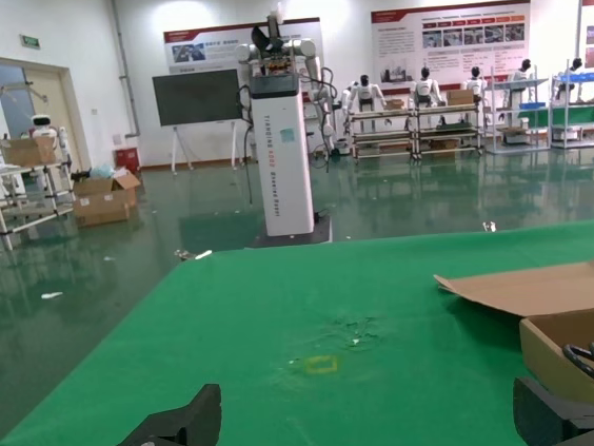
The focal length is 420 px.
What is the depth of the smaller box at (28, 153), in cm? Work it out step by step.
Physical size ~ 27.6 cm
Edge pixels: (27, 139), (29, 165)
Apparent size = sqrt((29 - 27)**2 + (165 - 139)**2) = 26 px
Depth = focal length * physical size / apparent size = 420 * 27.6 / 26 = 445.8 cm
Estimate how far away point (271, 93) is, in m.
2.753
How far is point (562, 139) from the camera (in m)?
5.708
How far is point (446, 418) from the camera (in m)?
0.418
